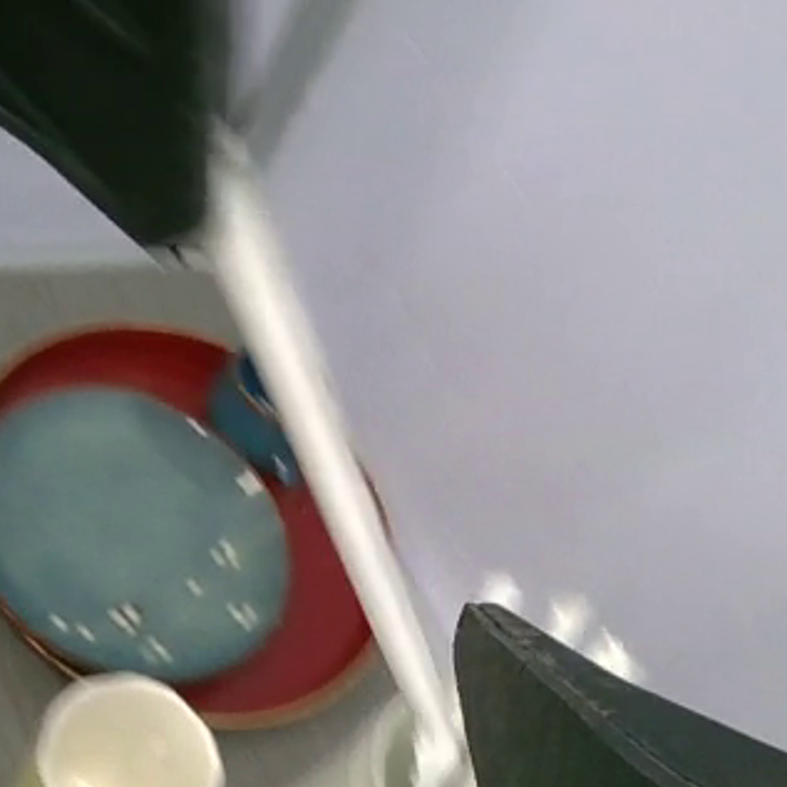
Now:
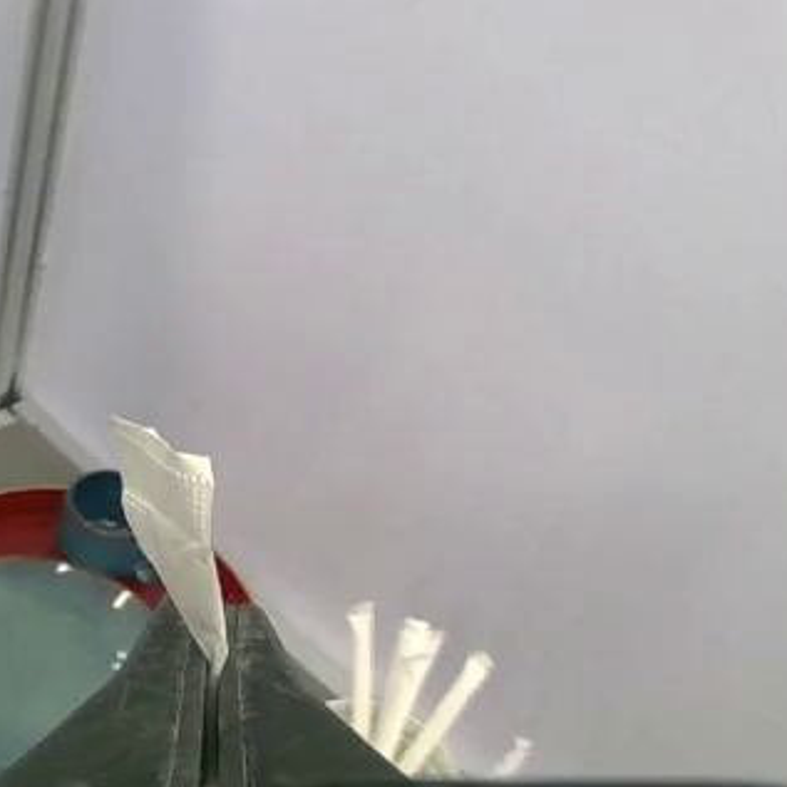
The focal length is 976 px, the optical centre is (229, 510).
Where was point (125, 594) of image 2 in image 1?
[255, 482]
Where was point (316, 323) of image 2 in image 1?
[598, 250]
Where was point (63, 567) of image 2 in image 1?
[200, 429]
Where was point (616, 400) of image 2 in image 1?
out of view
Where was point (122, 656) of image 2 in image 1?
[225, 547]
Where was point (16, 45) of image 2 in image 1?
out of view
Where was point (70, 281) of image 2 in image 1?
[326, 129]
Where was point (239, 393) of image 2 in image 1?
[469, 310]
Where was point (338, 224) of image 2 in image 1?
[678, 132]
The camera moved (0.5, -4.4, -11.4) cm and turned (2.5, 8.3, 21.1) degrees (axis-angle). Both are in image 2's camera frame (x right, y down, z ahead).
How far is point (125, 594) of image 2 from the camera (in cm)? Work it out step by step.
Match in image 1: (255, 482)
Lens distortion: small
Corrected for the turn = (255, 482) rotated by (-2.5, -8.3, -21.1) degrees = (112, 542)
Parallax in y = 542 - 594 = -52 px
Pixels from centre = 542 - 510 = 32 px
Depth = (focal length · move down - pixels from centre · move ahead) / parallax = (976 · (-4.4) - 32 · (-11.4)) / (-52) = (-4294.4 - (-364.8)) / (-52) = -3929.6 / (-52) = 75.6 cm
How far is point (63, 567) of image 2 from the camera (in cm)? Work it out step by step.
Match in image 1: (200, 429)
Lens distortion: small
Corrected for the turn = (200, 429) rotated by (-2.5, -8.3, -21.1) degrees = (40, 512)
Parallax in y = 512 - 567 = -55 px
Pixels from centre = 512 - 510 = 2 px
Depth = (focal length · move down - pixels from centre · move ahead) / parallax = (976 · (-4.4) - 2 · (-11.4)) / (-55) = (-4294.4 - (-22.8)) / (-55) = -4271.6 / (-55) = 77.7 cm
